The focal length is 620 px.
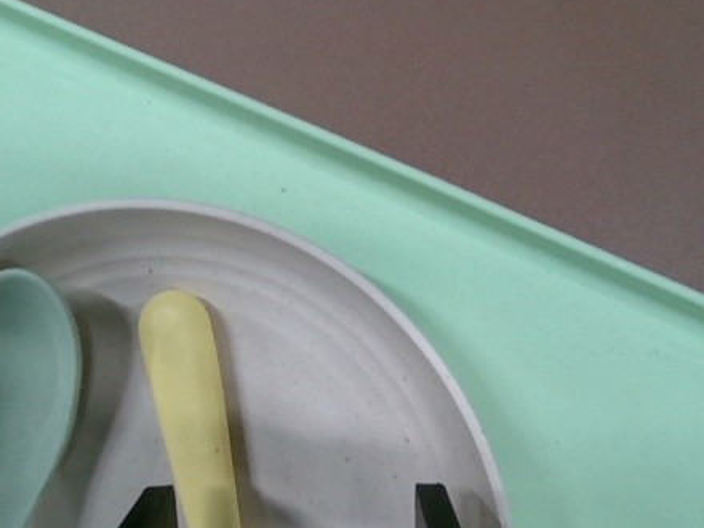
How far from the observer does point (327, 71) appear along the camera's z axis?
0.192 m

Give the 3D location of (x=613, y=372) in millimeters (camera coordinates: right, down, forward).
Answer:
(74, 31, 174)

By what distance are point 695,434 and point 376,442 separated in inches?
3.48

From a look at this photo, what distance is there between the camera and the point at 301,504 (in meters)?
0.175

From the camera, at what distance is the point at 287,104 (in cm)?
19.2

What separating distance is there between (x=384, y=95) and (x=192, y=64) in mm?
62

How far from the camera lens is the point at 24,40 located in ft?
0.657

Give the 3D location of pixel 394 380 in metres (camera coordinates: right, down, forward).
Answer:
(0.012, 0.032, 0.172)

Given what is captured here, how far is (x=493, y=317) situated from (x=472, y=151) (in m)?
0.050

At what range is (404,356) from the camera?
0.164 m

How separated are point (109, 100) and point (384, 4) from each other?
0.299ft

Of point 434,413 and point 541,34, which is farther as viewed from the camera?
point 541,34

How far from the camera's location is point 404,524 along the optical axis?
174 millimetres

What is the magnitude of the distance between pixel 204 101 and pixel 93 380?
90mm

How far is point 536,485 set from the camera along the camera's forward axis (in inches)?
6.81

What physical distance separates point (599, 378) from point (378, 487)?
7.0 cm

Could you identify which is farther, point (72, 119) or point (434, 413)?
point (72, 119)

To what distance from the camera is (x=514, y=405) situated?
176 millimetres

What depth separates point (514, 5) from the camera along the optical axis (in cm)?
19.0

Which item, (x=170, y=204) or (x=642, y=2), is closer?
(x=170, y=204)

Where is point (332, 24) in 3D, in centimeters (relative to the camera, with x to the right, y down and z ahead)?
(-0.6, -7.4, 19.4)
